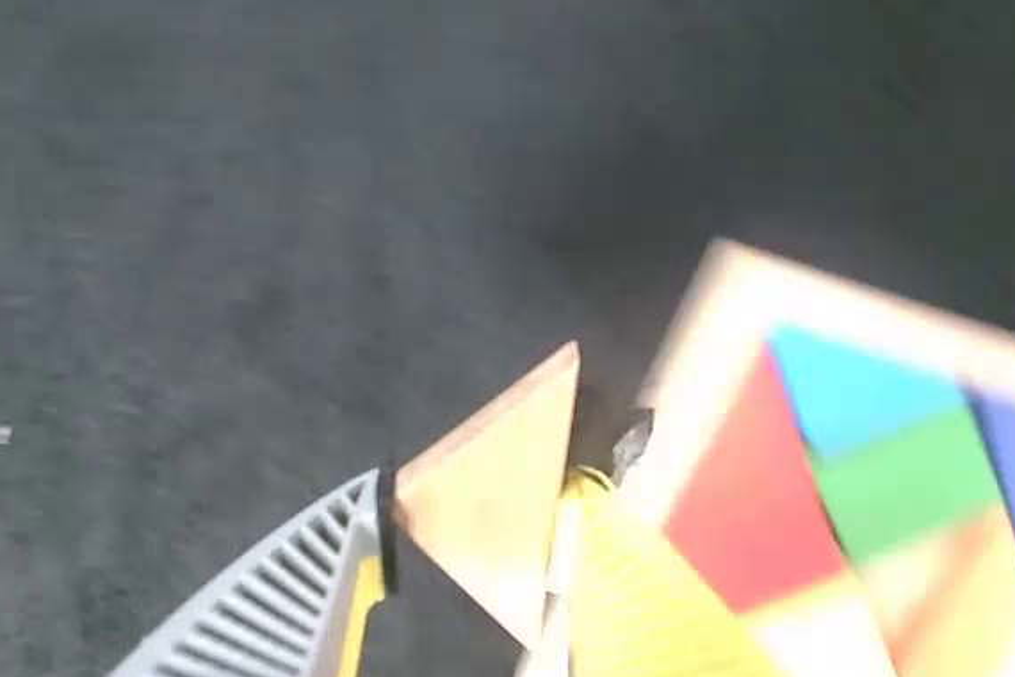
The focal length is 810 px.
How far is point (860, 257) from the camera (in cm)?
16.3
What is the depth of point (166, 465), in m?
0.180
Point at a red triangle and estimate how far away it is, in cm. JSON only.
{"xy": [748, 522], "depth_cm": 18.1}
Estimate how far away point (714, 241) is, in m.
0.162
